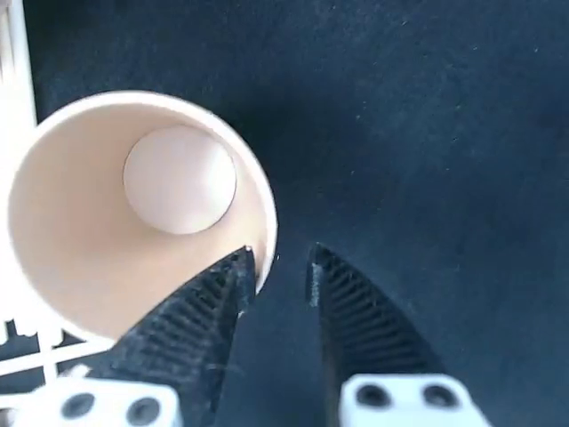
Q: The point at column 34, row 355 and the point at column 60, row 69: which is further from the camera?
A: the point at column 34, row 355
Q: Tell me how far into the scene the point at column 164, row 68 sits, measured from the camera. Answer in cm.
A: about 18.0 cm
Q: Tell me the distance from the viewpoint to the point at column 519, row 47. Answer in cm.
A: about 19.2 cm
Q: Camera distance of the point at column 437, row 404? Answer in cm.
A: about 7.8 cm
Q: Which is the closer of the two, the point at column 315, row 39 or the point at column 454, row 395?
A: the point at column 454, row 395
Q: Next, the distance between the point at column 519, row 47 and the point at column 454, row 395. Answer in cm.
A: about 17.9 cm
